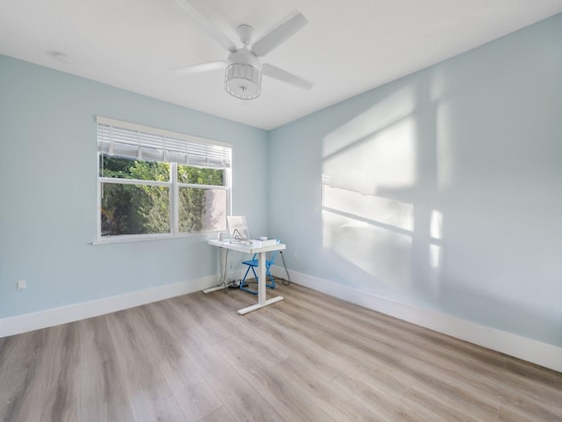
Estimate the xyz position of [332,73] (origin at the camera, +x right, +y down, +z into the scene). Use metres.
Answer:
(0.57, -1.52, 2.66)

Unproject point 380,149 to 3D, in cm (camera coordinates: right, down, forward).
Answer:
(122, -75, 293)

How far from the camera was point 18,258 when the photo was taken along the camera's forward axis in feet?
7.99

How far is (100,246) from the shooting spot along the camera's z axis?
9.48ft

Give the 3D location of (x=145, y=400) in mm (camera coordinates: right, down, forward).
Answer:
(-906, 1271, 1620)

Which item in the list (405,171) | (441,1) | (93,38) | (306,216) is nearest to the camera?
(441,1)

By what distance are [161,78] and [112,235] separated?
6.52ft

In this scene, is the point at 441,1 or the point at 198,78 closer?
the point at 441,1

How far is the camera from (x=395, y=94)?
9.12ft

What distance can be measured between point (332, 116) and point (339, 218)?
4.89 feet

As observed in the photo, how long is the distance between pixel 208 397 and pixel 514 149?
10.1 ft

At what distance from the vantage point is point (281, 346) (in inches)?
88.4

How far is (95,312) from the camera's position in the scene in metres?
2.81

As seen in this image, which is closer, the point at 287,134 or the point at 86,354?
the point at 86,354

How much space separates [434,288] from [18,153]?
4454 mm

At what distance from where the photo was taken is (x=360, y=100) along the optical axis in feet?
10.3

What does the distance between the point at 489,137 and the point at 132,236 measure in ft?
13.3

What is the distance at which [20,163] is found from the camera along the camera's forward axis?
2446mm

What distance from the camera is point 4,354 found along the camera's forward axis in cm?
209

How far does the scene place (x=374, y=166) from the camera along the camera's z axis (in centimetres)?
298

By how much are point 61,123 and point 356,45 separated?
10.4 ft

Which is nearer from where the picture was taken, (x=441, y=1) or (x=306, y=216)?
(x=441, y=1)

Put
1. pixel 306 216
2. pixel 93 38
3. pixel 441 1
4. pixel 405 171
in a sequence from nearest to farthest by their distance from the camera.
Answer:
1. pixel 441 1
2. pixel 93 38
3. pixel 405 171
4. pixel 306 216
